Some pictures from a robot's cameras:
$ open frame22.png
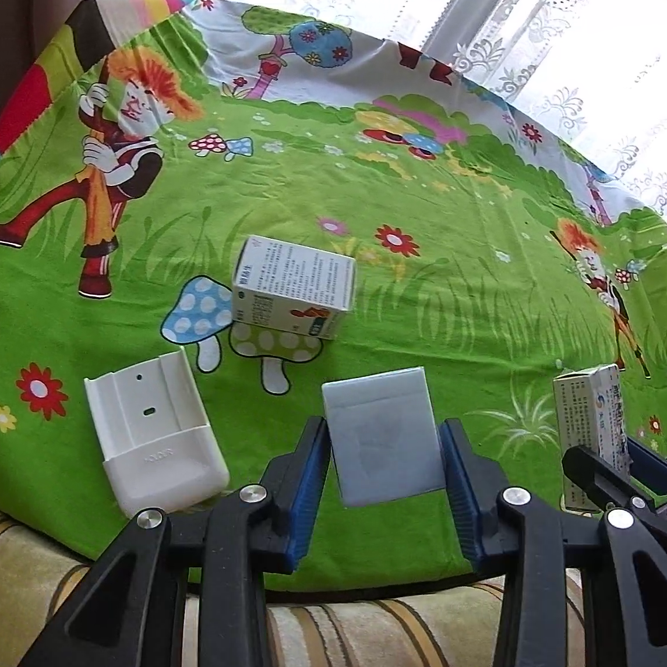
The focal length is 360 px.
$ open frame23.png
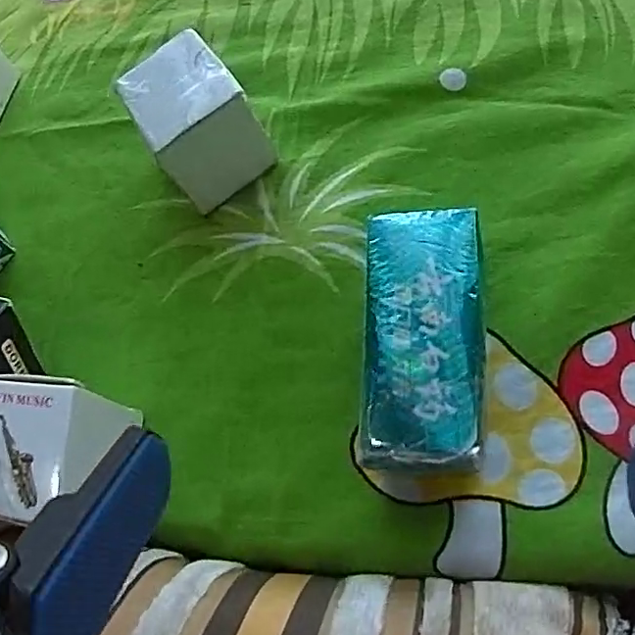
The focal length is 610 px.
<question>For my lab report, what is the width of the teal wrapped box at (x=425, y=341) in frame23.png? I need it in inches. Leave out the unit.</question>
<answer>1.2</answer>
